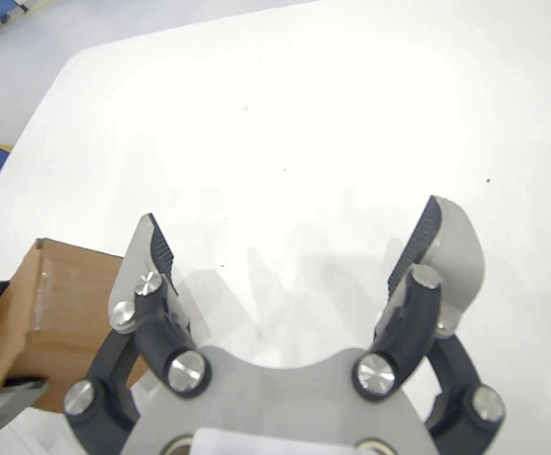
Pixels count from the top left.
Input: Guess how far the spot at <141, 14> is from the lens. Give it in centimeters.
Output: The spot at <141, 14> is at a depth of 188.7 cm.
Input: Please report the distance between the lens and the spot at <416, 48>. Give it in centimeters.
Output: Looking through the camera, the spot at <416, 48> is about 24.1 cm away.
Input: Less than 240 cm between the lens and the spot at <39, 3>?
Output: no
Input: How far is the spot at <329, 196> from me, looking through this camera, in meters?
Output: The spot at <329, 196> is at a depth of 0.230 m.
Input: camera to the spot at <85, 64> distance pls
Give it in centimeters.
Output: From where the picture was taken, the spot at <85, 64> is about 47.9 cm away.
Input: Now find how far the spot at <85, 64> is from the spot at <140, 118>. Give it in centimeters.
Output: In the real scene, the spot at <140, 118> and the spot at <85, 64> are separated by 28.5 cm, point to point.
